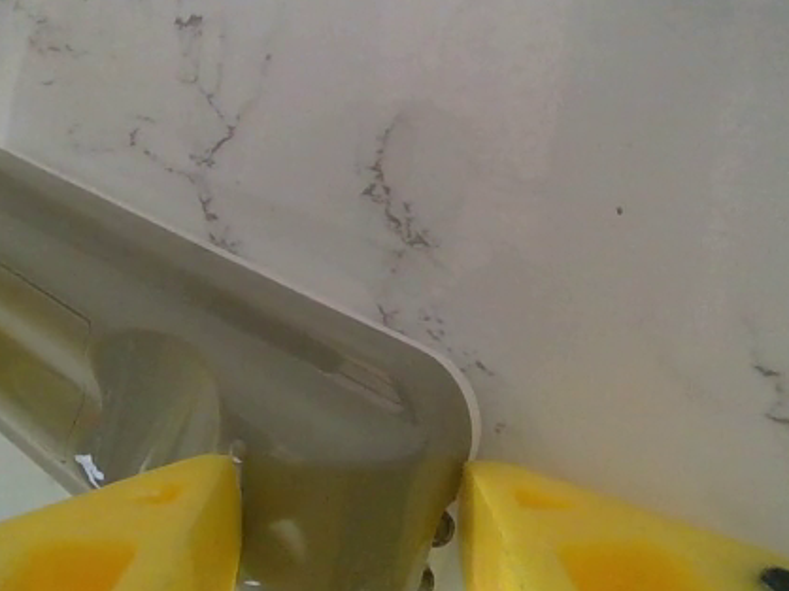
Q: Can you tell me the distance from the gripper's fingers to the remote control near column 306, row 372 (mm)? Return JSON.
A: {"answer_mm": 16}
